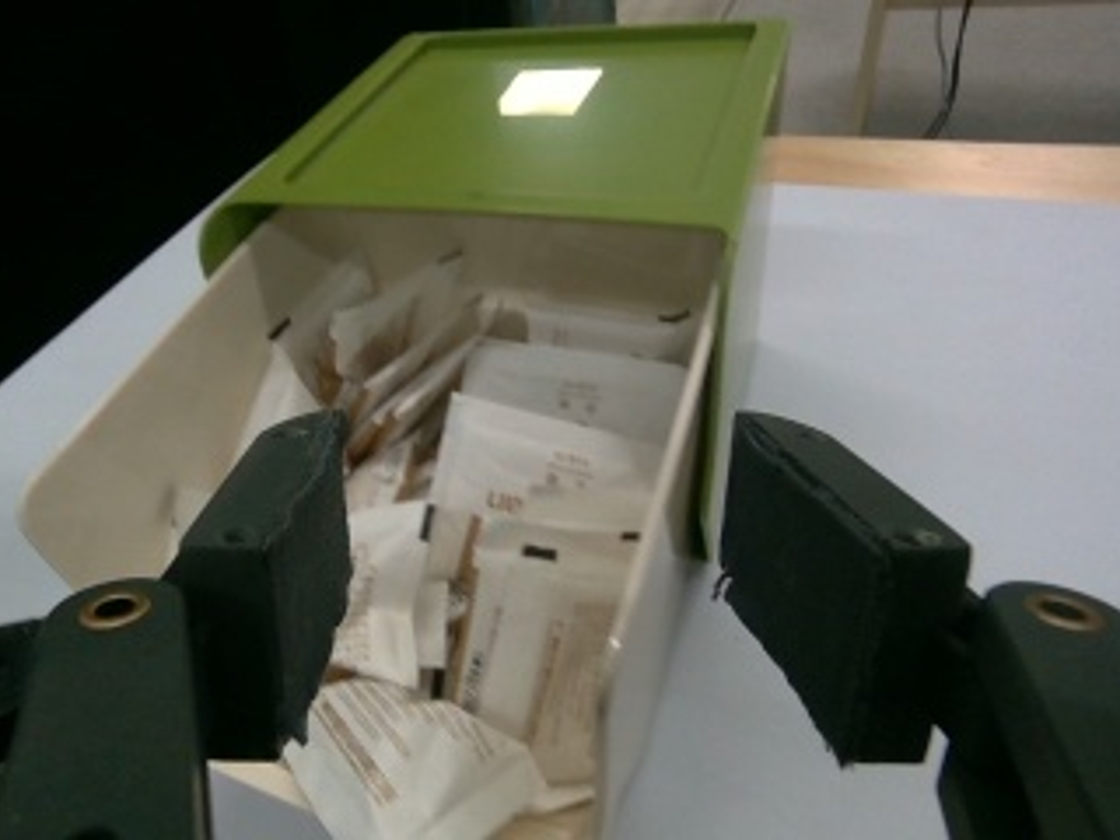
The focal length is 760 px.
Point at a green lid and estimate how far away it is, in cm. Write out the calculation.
Location: (411, 145)
Edge pixels: (274, 155), (766, 119)
Size in pixels = sqrt((766 - 274)^2 + (155 - 119)^2) = 493 px
Actual size ≈ 13.8 cm
Depth = focal length * actual size / size in pixels = 760 * 13.8 / 493 = 21.3 cm
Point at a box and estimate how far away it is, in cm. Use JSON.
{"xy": [596, 201], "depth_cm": 17.7}
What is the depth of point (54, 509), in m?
0.174
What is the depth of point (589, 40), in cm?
25.5
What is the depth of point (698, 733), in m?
0.214
